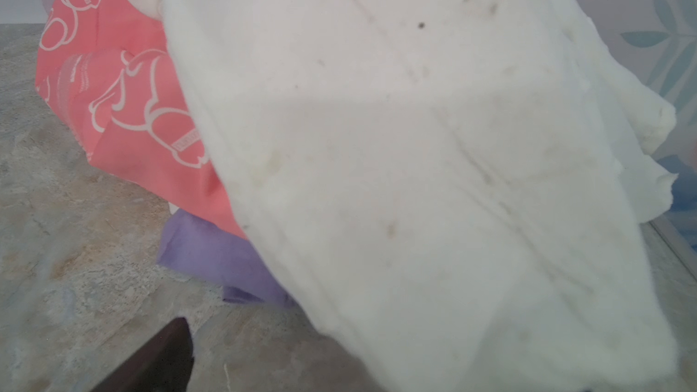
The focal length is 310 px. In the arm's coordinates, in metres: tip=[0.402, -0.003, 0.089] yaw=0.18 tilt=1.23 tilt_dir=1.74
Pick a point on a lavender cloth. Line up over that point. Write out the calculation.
Lavender cloth: pixel (217, 260)
Where the gripper would land: (333, 387)
Offset right in the picture ≈ -0.061 m
Offset up in the picture ≈ 0.049 m
Picture right, in the arm's axes = (cos(yaw), sin(yaw)) = (cos(0.18), sin(0.18)) = (0.984, 0.179)
Picture up, in the arm's axes = (-sin(yaw), cos(yaw)) = (-0.179, 0.984)
Move = offset right × picture right + offset up × picture up = -0.061 × (0.984, 0.179) + 0.049 × (-0.179, 0.984) = (-0.069, 0.037) m
Target = tip + move = (0.402, -0.003) + (-0.069, 0.037) = (0.333, 0.034) m
Length of the move = √((-0.069)² + 0.037²) = 0.078 m
Lined up to begin with (within 0.02 m)? 0.078 ≥ 0.02, so no
